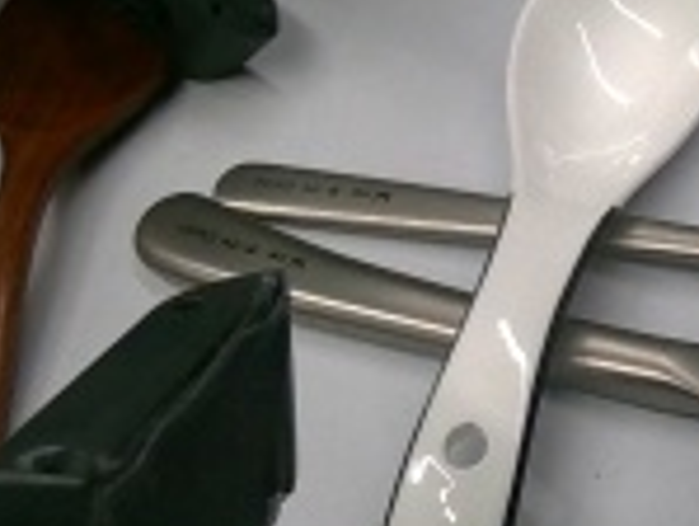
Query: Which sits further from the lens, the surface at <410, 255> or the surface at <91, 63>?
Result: the surface at <91, 63>
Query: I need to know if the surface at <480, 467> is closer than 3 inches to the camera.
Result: no
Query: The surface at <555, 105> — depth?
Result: ~7.1 inches
